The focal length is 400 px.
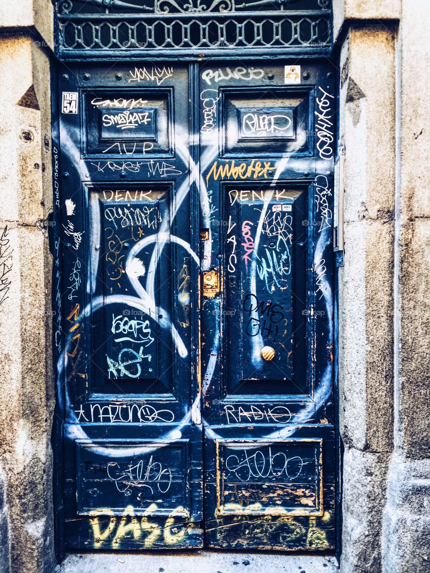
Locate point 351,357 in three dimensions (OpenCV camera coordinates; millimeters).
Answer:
(882, 455, 2605)

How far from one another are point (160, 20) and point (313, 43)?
3.52 feet

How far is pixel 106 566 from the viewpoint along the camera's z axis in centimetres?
277

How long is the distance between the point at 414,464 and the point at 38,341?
2.51 m

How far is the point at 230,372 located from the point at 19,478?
153cm

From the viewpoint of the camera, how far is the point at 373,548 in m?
2.51

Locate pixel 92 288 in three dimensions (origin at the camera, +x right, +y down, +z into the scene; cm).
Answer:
(-88, 1, 289)

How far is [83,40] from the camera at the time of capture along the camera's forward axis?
9.26 ft

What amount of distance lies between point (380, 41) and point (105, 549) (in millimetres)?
3860

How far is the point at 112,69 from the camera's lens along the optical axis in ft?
9.32

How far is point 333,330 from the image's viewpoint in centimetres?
285

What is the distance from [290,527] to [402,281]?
6.15 feet

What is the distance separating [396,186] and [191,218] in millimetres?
1340

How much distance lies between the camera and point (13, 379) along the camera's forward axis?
2.62 m

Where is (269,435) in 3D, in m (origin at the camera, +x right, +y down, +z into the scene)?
(0.39, 1.05, 2.85)

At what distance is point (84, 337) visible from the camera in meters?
2.89

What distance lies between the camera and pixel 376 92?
8.21 ft

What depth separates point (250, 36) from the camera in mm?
2820
